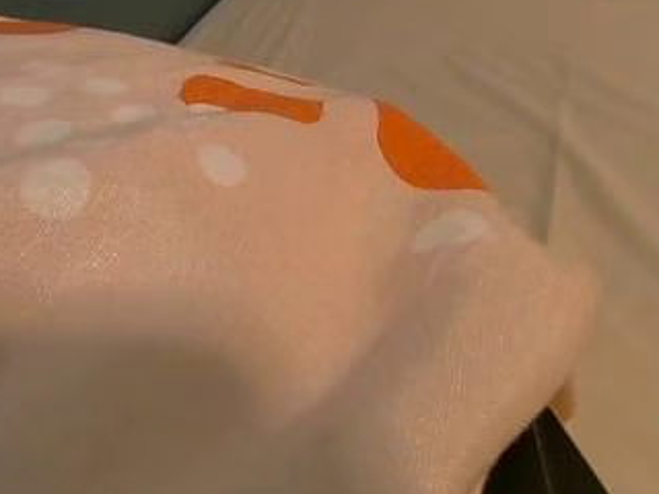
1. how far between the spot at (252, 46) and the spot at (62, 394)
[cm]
Around 71.5 centimetres, point to point.
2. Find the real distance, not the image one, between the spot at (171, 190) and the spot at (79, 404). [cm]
Best guess: 2.5 centimetres.
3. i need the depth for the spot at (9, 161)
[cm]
9.3 centimetres or so.
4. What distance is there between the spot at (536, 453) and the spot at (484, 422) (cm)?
~0.6 centimetres
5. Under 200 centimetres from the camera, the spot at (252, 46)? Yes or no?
Yes
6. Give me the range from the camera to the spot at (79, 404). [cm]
Roughly 7.7 centimetres from the viewpoint.
